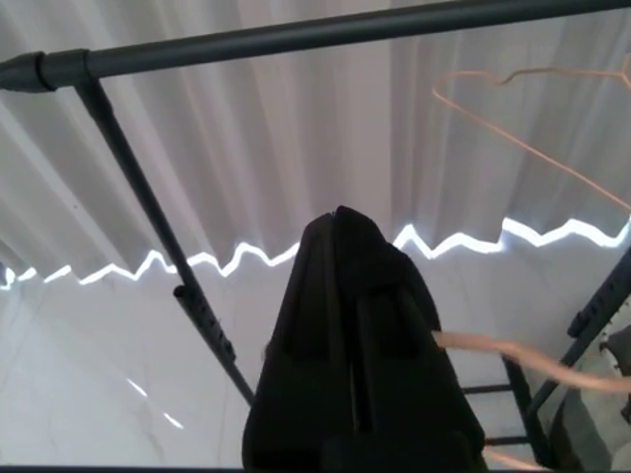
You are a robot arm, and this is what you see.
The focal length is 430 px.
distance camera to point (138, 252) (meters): 1.52
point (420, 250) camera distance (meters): 1.52
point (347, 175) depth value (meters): 1.25
